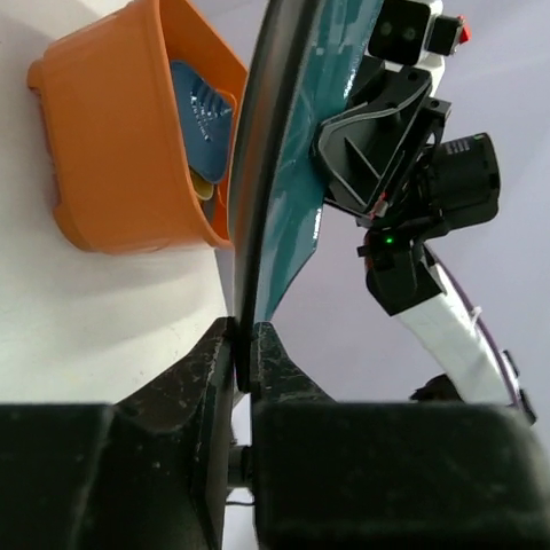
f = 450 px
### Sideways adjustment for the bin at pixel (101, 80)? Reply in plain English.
Relative to the jaws, the side-to-side position of the bin at pixel (101, 80) is 15.0 cm left.

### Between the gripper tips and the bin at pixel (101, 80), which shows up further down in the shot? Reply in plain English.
The gripper tips are further down in the shot.

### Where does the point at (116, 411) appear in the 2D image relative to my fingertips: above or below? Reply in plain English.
In the 2D image, the point at (116, 411) is below the fingertips.

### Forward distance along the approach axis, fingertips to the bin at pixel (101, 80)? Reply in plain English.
The approach depth from the fingertips to the bin at pixel (101, 80) is about 33.4 cm.

